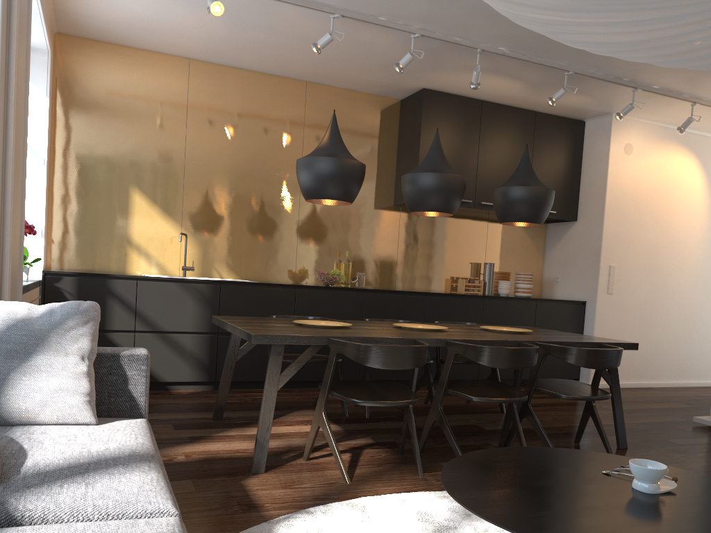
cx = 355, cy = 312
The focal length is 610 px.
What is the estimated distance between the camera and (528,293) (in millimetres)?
6586

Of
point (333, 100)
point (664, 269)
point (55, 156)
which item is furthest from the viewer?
point (664, 269)

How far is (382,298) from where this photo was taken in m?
5.47

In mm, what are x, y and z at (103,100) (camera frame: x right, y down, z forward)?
(-2092, -1760, 5103)

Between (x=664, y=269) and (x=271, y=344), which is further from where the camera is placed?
(x=664, y=269)

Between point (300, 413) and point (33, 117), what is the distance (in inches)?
115

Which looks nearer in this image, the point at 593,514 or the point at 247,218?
the point at 593,514

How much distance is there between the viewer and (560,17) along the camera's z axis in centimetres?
114

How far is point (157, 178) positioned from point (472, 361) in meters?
3.09

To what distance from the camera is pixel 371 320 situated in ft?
15.5

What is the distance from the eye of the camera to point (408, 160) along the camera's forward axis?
19.5ft

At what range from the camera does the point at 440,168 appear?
3754mm

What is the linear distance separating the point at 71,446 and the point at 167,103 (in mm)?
4227

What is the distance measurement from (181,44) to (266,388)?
3397 millimetres

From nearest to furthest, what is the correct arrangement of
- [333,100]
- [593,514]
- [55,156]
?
[593,514], [55,156], [333,100]

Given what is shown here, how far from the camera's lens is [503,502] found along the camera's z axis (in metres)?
1.45

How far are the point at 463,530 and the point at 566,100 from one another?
476 centimetres

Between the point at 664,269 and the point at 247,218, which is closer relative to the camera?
the point at 247,218

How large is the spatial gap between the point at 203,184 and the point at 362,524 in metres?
3.89

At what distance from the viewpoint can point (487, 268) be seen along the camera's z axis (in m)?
6.53

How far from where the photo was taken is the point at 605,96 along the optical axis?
222 inches

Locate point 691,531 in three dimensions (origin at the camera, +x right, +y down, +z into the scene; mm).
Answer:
(733, 477, 1340)

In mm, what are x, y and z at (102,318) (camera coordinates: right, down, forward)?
(-1886, 47, 4575)
